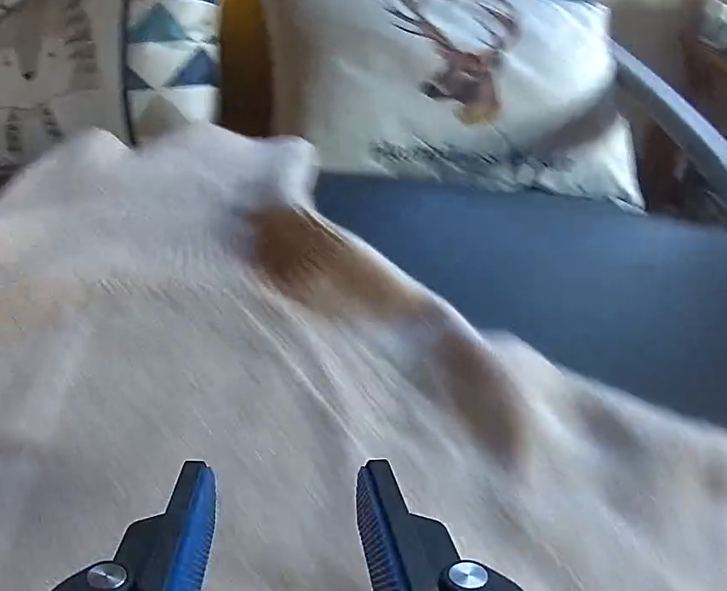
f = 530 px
pixel (412, 285) to pixel (658, 257) straight line (cm) = 18.3
pixel (474, 163) distance from viewpoint (cm) = 64.2
pixel (30, 198) observed depth (cm) = 26.5
camera range gap pixel (326, 154) over pixel (588, 495) (cm) = 45.4
pixel (658, 257) depth (cm) = 29.5
sensor-to-pixel (412, 285) distance (cm) = 22.6
pixel (474, 460) depth (from camera) (cm) = 17.2
